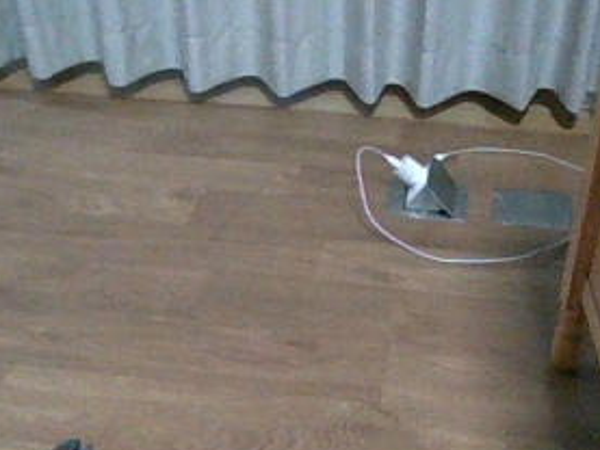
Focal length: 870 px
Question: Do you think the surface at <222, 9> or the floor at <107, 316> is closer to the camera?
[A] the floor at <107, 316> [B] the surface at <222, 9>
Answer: A

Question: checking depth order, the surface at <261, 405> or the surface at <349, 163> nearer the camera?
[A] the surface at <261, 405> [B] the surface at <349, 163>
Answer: A

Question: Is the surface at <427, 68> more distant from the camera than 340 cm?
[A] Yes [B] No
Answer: B

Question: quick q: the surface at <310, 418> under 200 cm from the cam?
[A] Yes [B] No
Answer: A

